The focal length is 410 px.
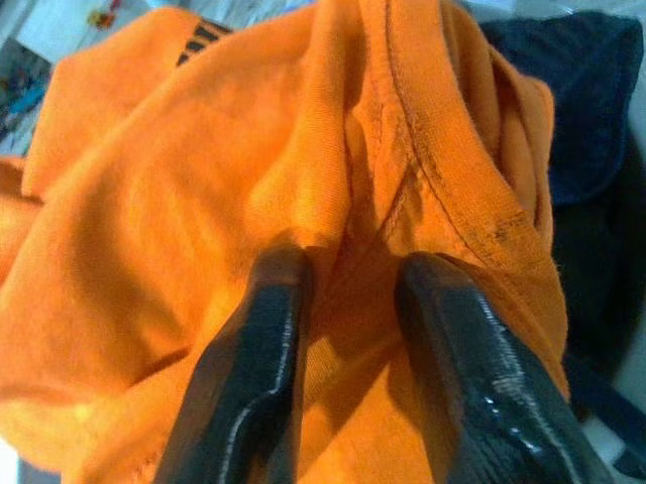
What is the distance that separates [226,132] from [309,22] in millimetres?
46

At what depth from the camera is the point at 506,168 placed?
0.105 meters

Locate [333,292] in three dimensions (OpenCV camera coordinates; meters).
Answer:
(0.002, 0.013, 0.103)

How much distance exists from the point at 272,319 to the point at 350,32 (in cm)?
8.5

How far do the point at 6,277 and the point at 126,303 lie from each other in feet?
0.101

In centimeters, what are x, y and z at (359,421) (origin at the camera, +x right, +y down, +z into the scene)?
(0.9, 4.6, 10.4)

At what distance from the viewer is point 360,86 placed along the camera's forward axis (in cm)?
10.6

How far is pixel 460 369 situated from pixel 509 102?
8.3cm

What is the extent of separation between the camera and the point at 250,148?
0.111 meters

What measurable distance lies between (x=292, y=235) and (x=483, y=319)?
0.169 feet

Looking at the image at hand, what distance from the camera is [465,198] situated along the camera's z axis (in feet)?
0.317

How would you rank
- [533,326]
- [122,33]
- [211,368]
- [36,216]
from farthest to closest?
[122,33] → [36,216] → [533,326] → [211,368]

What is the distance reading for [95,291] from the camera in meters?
0.098

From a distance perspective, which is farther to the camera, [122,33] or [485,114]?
[122,33]

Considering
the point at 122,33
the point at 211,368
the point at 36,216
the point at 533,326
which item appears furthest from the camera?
the point at 122,33

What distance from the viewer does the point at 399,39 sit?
4.08 inches

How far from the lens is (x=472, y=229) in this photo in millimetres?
96

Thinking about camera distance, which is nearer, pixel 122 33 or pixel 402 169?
pixel 402 169

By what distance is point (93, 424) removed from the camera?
0.105 m

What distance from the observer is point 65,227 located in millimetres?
100

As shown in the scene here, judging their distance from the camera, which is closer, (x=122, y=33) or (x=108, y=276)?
(x=108, y=276)

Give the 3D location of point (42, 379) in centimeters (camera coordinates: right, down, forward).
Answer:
(-6.8, 3.3, 9.8)

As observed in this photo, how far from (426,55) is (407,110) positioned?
1.6 cm
